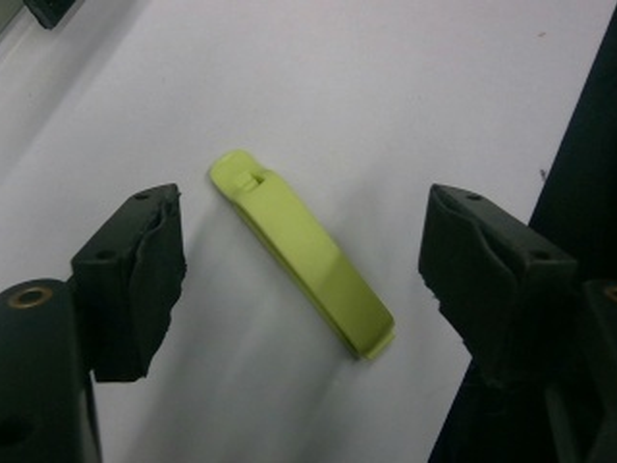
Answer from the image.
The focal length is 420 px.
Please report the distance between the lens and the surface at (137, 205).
8 cm
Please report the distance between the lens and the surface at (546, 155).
14 cm
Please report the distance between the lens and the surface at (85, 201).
11 cm
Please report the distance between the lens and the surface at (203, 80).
12 cm
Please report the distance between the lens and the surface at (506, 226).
8 cm
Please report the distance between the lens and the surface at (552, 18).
15 cm
